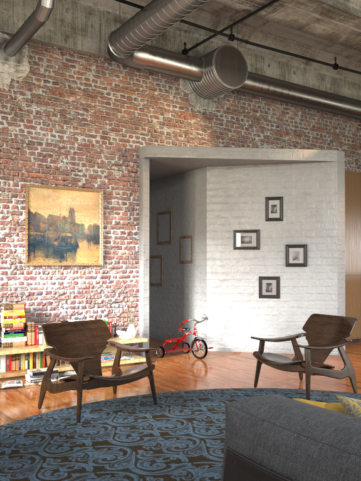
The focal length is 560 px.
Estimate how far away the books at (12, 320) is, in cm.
349.3
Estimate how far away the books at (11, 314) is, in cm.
349.0
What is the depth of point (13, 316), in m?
3.48
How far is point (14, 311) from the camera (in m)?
3.49
